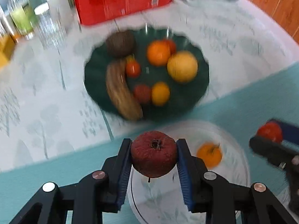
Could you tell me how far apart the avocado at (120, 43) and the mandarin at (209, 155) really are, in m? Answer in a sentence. The estimated distance from the mandarin at (209, 155) to the avocado at (120, 43) is 0.245 m.
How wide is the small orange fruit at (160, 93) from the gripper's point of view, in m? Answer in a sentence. A grasp on the small orange fruit at (160, 93) requires a jaw opening of about 0.031 m.
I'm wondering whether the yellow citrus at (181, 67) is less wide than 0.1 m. Yep
